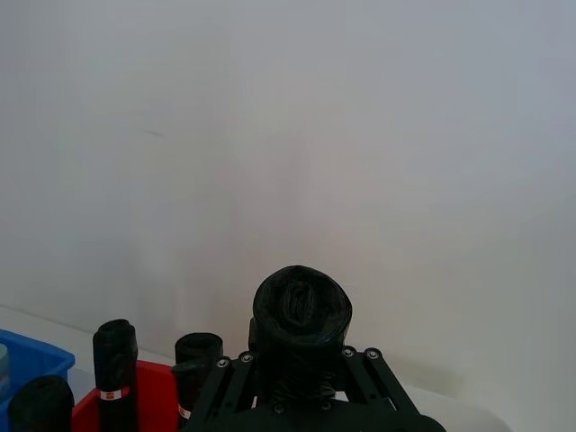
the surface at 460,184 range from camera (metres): 0.39
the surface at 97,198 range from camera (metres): 0.53
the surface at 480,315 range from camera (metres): 0.41
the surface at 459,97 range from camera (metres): 0.37
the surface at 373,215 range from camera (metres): 0.42
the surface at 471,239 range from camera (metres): 0.40
